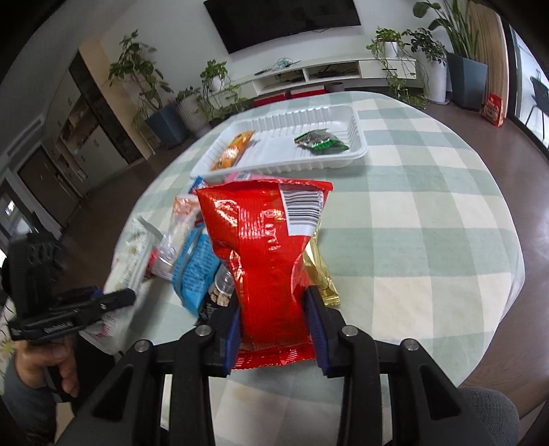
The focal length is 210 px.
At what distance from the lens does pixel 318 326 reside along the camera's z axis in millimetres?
81

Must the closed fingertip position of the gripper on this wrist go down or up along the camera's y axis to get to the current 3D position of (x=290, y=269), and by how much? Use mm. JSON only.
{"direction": "up", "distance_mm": 22}

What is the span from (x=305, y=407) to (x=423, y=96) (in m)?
2.213

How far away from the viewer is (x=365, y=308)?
14.9 cm

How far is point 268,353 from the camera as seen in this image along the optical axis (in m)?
0.114

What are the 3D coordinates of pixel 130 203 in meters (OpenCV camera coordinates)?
(-1.520, -0.359, 1.801)

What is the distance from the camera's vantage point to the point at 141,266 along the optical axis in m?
0.199

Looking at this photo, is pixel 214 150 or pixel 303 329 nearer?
pixel 303 329

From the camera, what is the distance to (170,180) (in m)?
0.427

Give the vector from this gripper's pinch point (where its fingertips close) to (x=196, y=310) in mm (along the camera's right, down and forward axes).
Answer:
(-69, 26, 36)

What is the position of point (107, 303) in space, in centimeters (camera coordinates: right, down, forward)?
(-17.0, 6.6, 15.6)

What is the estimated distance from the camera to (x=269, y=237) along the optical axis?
9.8cm

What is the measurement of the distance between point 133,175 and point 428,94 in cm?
356.8

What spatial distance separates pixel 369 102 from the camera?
365mm

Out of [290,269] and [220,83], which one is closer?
[290,269]

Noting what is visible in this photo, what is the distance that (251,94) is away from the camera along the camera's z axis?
1.705 m

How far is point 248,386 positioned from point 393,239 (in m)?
0.180

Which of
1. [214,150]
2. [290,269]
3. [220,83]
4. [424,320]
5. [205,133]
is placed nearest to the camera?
[290,269]

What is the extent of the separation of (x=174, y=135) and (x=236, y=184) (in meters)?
2.593

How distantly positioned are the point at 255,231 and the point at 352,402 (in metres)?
0.081

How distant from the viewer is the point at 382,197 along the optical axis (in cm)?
20.8

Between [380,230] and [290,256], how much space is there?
0.428 feet

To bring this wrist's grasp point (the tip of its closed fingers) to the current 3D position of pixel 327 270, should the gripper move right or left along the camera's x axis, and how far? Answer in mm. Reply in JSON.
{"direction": "right", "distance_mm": 44}

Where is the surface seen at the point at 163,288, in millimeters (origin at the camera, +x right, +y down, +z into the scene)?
(-142, 64, 234)

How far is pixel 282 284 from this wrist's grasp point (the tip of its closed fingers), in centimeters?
3.4

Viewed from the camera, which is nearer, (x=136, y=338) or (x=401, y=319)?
(x=401, y=319)

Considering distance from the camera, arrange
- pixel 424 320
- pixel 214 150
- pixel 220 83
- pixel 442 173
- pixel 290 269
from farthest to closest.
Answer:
1. pixel 220 83
2. pixel 214 150
3. pixel 442 173
4. pixel 424 320
5. pixel 290 269
